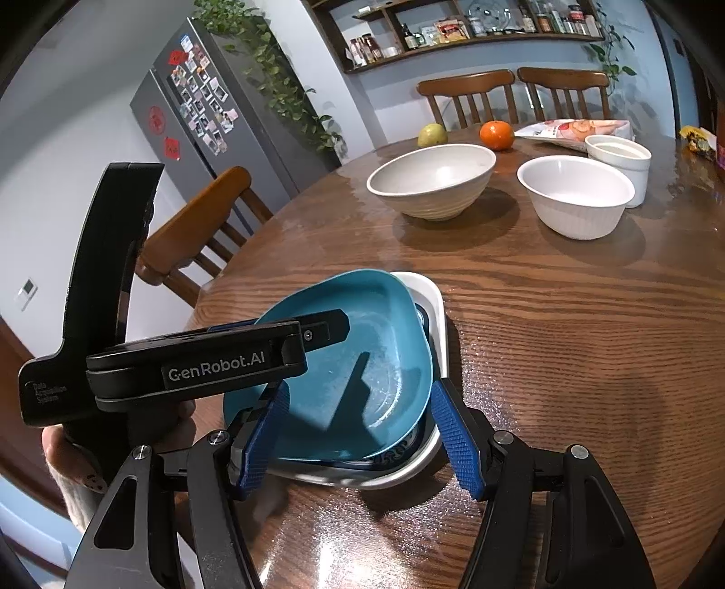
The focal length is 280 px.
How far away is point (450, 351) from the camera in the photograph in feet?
0.556

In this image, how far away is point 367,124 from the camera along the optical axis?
120.1cm

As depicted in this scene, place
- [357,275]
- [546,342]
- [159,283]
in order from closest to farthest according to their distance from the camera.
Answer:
[546,342]
[357,275]
[159,283]

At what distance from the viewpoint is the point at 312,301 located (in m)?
0.206

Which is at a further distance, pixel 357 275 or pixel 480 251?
pixel 480 251

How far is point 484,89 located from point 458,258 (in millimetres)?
1119

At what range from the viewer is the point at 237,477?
2.44 inches

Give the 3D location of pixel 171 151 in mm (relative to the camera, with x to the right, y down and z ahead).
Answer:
(-1084, -910, 1141)

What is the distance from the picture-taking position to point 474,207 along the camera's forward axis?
0.892 feet

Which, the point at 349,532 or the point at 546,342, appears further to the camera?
the point at 546,342

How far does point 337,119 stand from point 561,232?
4.534ft

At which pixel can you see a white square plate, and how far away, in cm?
[433, 299], 17.5 cm

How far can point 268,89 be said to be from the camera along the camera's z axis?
0.944 metres

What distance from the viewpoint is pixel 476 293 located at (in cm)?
19.2

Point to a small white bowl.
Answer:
(619, 159)

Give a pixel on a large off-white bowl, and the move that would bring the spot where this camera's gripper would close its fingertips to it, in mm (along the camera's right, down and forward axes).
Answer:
(431, 181), offset (84, -191, 175)

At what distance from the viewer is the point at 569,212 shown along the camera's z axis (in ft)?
0.516

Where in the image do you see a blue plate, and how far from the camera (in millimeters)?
[363, 326], 188 millimeters

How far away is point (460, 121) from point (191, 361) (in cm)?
130.2

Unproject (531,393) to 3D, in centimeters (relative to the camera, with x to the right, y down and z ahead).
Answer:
(9.4, 4.6, 12.7)

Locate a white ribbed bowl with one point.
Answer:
(576,200)

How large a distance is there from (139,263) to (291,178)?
995 millimetres
